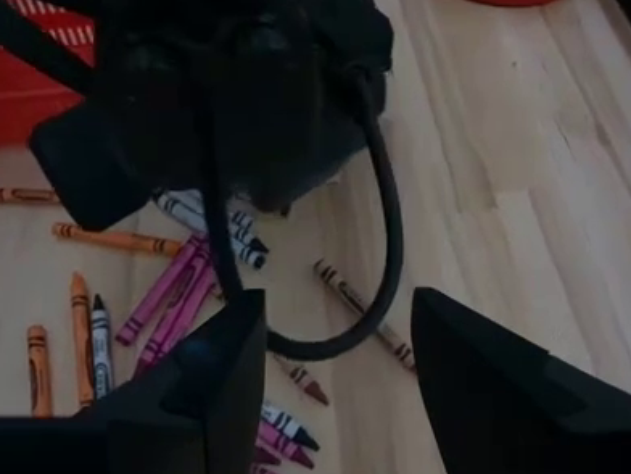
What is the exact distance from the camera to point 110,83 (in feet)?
0.390

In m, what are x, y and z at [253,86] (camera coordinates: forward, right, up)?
(0.130, -0.016, 0.038)

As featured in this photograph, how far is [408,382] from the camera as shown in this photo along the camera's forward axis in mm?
286

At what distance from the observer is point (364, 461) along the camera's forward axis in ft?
0.876

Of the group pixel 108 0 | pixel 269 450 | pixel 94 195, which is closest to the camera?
pixel 108 0

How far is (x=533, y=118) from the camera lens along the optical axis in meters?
0.378

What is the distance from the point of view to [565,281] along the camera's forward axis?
31.8 cm

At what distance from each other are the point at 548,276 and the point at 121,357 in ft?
0.828

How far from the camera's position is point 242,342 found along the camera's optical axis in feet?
0.262

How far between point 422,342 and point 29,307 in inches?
10.82

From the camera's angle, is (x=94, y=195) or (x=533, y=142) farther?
(x=533, y=142)

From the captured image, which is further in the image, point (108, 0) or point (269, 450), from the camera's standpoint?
point (269, 450)

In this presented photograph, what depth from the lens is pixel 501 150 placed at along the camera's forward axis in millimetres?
363

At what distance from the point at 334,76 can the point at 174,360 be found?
164mm

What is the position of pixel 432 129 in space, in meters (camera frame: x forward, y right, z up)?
(0.370, 0.082, 0.076)

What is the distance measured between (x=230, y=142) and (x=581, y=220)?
274 millimetres

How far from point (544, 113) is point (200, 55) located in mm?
327

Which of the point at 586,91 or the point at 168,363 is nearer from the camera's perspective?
the point at 168,363

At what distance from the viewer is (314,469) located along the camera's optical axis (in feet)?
0.866

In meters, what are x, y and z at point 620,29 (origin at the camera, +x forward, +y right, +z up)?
(0.425, 0.246, 0.168)

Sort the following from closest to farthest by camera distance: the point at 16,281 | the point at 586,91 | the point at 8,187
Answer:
the point at 16,281
the point at 8,187
the point at 586,91

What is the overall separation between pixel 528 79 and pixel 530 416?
0.385 m

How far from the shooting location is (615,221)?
339 mm
